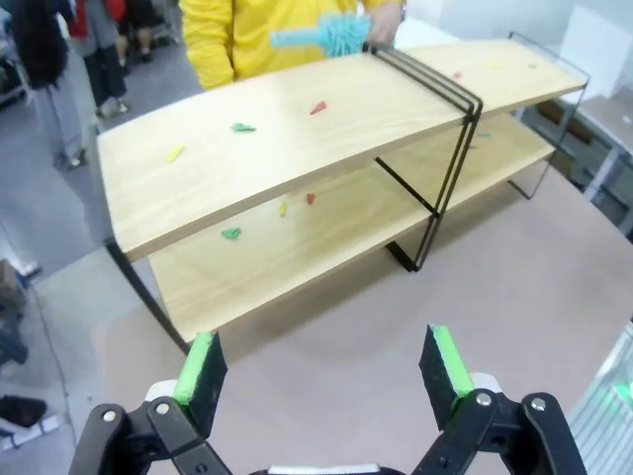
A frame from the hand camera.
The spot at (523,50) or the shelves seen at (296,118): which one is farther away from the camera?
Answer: The spot at (523,50).
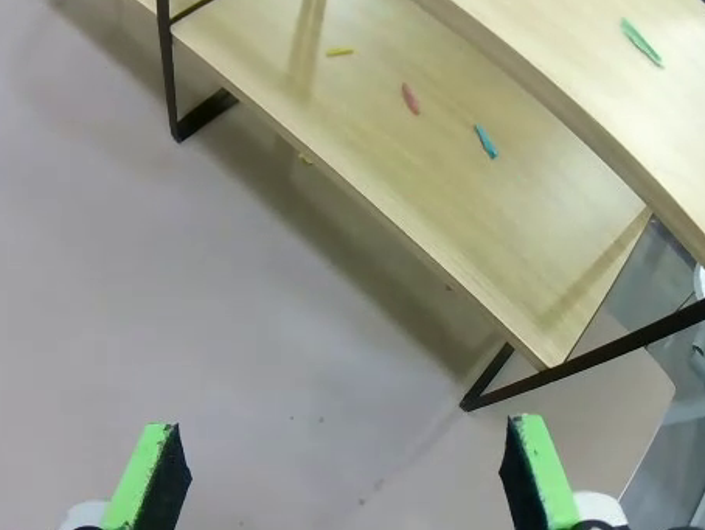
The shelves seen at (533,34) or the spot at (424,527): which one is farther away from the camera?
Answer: The spot at (424,527).
